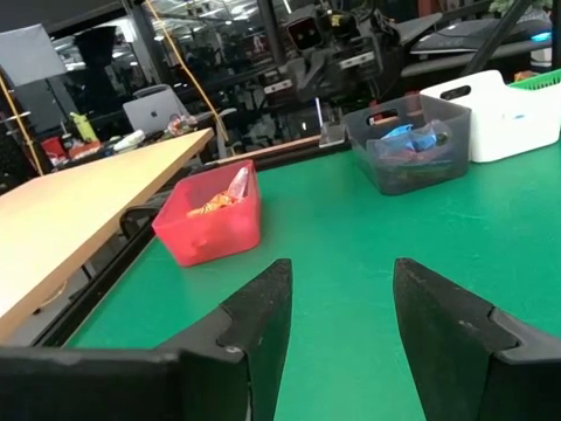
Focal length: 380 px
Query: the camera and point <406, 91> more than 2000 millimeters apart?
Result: No.
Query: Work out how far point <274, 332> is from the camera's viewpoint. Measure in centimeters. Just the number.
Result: 7.7
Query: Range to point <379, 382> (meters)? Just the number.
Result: 0.255
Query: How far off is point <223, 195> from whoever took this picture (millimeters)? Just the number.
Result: 569
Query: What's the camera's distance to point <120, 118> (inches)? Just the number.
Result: 106.0
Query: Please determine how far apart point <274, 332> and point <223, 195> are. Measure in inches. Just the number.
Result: 19.7
